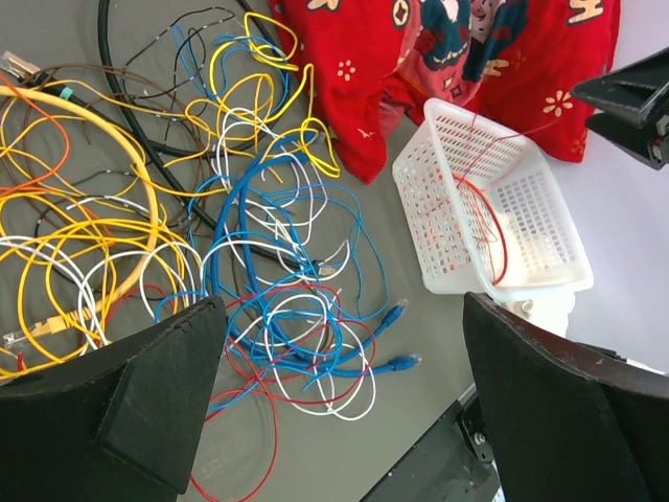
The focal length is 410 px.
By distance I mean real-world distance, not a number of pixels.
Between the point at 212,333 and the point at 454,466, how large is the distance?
0.41 m

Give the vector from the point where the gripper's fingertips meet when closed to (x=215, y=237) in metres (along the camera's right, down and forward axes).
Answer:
(-0.102, -0.030, 0.184)

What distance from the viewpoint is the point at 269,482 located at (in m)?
0.31

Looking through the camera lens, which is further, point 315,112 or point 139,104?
point 315,112

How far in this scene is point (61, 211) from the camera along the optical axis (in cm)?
27.4

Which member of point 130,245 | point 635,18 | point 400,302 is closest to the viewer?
point 130,245

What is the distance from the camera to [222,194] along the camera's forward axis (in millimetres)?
366

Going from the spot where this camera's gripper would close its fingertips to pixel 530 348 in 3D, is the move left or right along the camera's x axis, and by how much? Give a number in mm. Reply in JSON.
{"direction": "right", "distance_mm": 43}

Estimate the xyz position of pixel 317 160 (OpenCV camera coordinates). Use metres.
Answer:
(-0.024, -0.099, 0.442)

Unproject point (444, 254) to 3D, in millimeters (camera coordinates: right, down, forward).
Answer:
(126, 4, 491)

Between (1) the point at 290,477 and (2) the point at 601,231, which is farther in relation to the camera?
(2) the point at 601,231

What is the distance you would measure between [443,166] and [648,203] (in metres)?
0.42

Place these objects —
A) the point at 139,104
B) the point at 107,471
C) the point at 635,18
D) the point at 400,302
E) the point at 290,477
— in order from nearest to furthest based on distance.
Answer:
the point at 107,471, the point at 290,477, the point at 139,104, the point at 400,302, the point at 635,18

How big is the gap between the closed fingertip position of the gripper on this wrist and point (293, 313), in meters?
0.24

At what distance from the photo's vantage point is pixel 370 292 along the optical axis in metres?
0.46

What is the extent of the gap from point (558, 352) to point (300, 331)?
0.993 feet

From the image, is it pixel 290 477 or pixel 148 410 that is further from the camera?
pixel 290 477

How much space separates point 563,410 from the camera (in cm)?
8.0

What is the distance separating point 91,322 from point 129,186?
0.11 m

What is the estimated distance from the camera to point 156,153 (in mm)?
330

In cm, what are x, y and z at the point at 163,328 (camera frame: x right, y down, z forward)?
(-4.7, 2.0, 10.8)

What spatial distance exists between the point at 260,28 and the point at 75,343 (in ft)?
1.34

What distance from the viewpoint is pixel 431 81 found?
1.990 ft

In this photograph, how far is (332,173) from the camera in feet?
1.60

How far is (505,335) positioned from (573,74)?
664mm

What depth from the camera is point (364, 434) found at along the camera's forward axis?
385mm

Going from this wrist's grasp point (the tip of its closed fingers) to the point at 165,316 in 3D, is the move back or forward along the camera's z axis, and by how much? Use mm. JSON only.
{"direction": "forward", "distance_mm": 146}
